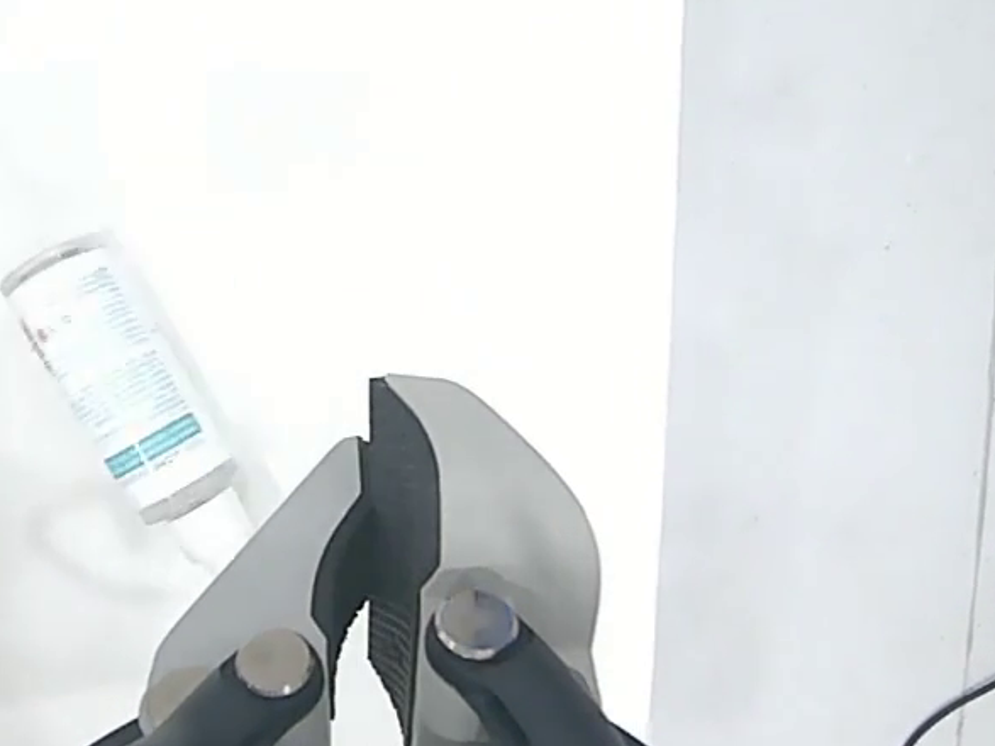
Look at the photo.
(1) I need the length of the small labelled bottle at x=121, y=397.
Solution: Roughly 11.1 cm
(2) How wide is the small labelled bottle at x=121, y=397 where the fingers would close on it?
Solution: Roughly 4.7 cm
